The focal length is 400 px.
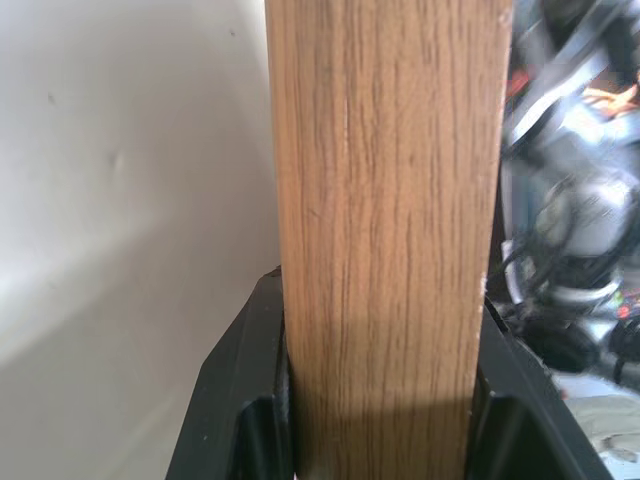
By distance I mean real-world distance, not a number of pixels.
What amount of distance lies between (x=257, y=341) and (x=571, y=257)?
0.300 metres

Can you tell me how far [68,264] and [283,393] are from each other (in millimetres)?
70

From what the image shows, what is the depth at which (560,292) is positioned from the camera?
0.994 feet

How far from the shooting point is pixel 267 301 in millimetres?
73

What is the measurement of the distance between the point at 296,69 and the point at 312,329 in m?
0.036

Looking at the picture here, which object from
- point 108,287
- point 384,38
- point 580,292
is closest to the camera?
point 384,38

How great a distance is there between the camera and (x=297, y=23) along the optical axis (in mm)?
51

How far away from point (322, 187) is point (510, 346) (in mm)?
42

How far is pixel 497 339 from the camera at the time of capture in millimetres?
66

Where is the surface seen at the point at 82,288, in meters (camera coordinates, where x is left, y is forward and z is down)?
(0.058, 0.096, 0.012)

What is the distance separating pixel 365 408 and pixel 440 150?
0.038m

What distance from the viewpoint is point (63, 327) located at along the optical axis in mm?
91

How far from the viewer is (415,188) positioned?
0.052 meters

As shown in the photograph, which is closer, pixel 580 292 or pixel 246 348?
pixel 246 348

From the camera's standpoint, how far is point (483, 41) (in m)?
0.050

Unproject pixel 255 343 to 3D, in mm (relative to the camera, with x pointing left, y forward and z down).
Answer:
(10, 63, 16)

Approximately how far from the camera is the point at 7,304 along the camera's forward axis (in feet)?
0.275

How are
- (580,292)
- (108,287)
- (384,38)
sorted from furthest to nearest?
(580,292), (108,287), (384,38)

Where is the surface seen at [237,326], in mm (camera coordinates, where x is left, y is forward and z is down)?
(14, 67, 15)

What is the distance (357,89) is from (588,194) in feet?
0.914

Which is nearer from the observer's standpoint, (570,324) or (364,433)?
(364,433)

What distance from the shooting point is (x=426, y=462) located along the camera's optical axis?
6.1 centimetres
